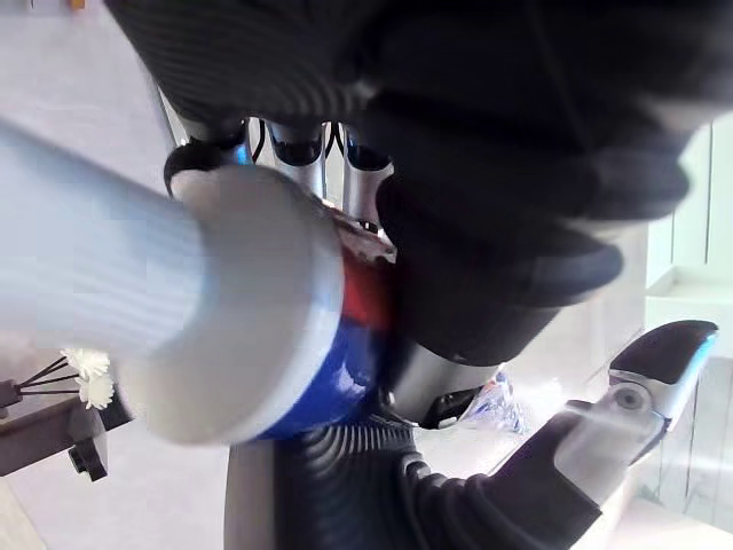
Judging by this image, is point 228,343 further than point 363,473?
No

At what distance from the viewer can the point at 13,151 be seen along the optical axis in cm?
4.1

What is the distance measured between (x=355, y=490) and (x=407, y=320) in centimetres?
4.3

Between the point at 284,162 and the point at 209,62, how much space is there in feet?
0.233

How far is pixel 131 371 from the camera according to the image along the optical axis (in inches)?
2.50

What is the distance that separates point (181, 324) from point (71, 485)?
1.784 ft

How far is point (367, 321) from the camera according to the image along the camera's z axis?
2.81 inches

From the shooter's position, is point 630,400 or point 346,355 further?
point 630,400

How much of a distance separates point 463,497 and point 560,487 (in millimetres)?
25

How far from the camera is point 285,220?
0.064m

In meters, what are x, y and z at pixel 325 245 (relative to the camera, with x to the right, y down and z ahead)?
(-0.009, -0.007, 0.063)

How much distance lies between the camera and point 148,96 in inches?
16.51

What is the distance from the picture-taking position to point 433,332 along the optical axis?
2.79 inches

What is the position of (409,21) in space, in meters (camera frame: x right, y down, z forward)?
(0.005, -0.037, 0.049)

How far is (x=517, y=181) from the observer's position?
0.053 m

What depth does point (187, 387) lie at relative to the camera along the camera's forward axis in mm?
63

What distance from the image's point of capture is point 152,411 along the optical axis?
0.214ft

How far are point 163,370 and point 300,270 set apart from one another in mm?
31

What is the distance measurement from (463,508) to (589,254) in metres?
0.069

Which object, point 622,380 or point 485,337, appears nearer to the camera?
point 485,337

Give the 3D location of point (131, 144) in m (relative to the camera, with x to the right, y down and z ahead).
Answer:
(-0.293, -0.168, 0.414)
